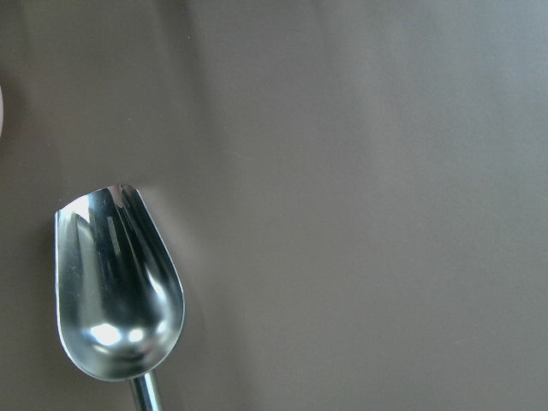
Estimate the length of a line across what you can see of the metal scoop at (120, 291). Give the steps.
Physical span ≈ 14.7 cm
Edges: (120, 186), (120, 380)
Apparent span = 380 - 186 = 194 px
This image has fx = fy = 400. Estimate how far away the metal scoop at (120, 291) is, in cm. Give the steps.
Depth = focal length × physical span / apparent span = 400 × 14.7 / 194 = 30.3 cm
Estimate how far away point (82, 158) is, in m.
0.33
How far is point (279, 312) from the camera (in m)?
0.33
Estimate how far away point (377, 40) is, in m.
0.33
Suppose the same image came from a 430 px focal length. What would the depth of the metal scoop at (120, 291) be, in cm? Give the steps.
Depth = focal length × physical span / apparent span = 430 × 14.7 / 194 = 32.6 cm
